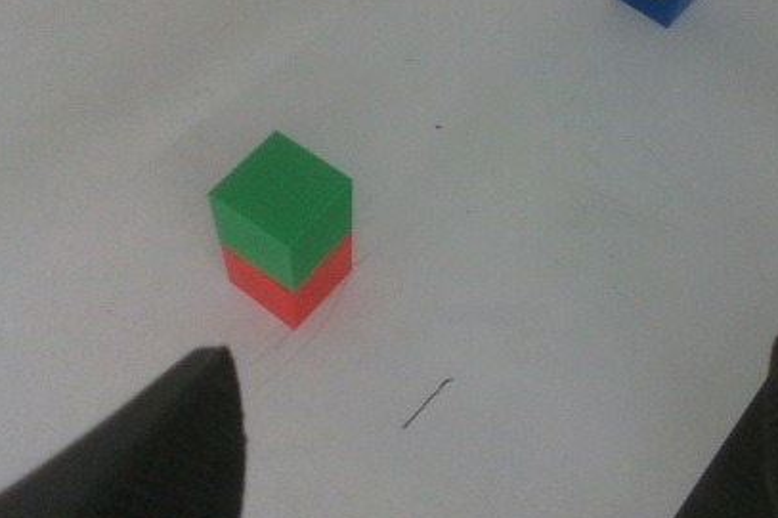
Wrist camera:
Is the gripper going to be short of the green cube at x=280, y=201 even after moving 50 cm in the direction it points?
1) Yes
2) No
2

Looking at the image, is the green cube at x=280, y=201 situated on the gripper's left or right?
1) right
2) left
2

